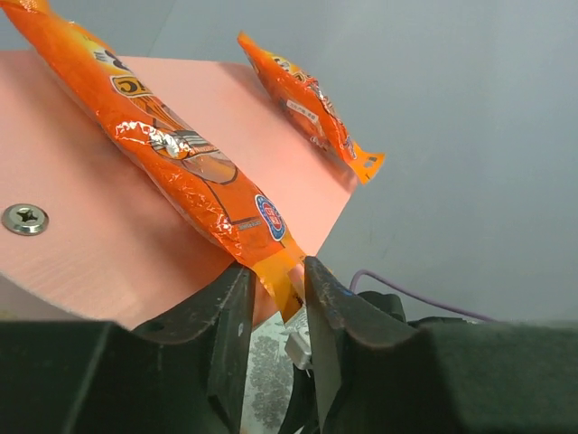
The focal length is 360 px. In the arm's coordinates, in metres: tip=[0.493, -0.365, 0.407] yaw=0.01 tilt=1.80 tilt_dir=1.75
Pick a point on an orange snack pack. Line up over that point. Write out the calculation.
Orange snack pack: at (219, 201)
Spot straight below the gripper: (278, 263)
Gap right in the image ≈ -0.035 m
Gap up in the image ≈ 0.003 m
Image right, in the arm's axes = (cos(yaw), sin(yaw)) = (cos(0.01), sin(0.01)) = (1.000, 0.010)
Image up, in the arm's axes = (-sin(yaw), cos(yaw)) = (-0.010, 1.000)
Move = gap right × image right + gap up × image up = -0.035 × (1.000, 0.010) + 0.003 × (-0.010, 1.000) = (-0.035, 0.003) m
Goal = tip + move = (0.493, -0.365) + (-0.035, 0.003) = (0.458, -0.362) m
Distance to move = √((-0.035)² + 0.003²) = 0.035 m
Already lined up (within 0.02 m)? 0.035 ≥ 0.02, so no
